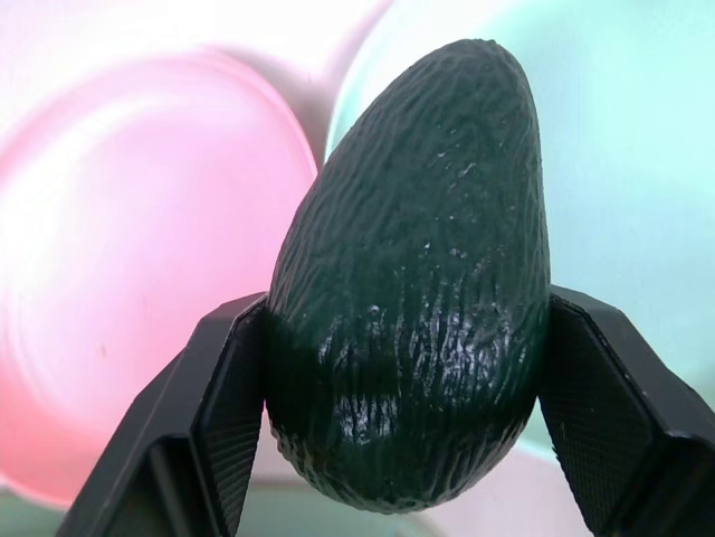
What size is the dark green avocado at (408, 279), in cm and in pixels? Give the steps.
Actual size ≈ 8.7 cm
Edge pixels: (404, 512), (413, 67)
Apparent size = √((413 − 404)² + (512 − 67)²) = 445 px
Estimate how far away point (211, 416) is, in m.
0.061
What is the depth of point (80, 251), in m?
0.228
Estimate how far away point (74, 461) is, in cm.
19.0
